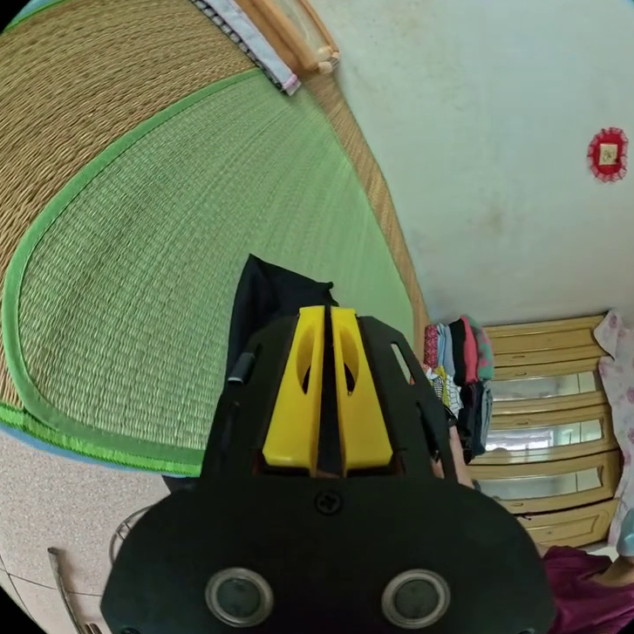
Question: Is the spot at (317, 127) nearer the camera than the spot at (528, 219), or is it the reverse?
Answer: The spot at (317, 127), I think.

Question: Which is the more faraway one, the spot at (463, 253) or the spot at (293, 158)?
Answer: I'd go with the spot at (463, 253).

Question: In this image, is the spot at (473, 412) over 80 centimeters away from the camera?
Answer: Yes

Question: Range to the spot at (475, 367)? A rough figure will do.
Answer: It's 132 centimeters away.

